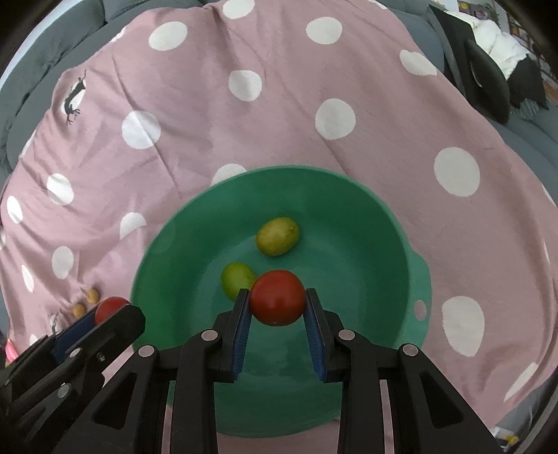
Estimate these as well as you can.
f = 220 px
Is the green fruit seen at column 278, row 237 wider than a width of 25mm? yes
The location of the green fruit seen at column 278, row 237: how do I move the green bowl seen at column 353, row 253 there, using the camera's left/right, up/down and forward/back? left by 68mm, up by 14mm and forward by 19mm
